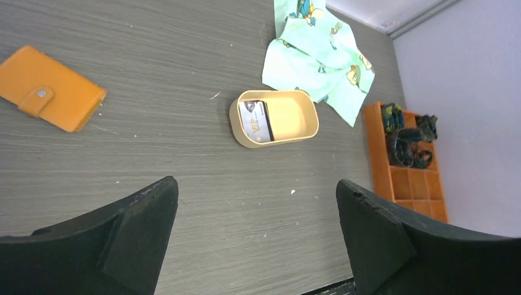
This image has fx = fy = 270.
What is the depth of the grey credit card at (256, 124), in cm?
51.5
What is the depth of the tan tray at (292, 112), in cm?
53.5
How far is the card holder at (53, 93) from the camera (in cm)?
35.8
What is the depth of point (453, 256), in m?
0.058
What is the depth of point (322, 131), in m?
0.619
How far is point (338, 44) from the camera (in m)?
0.695
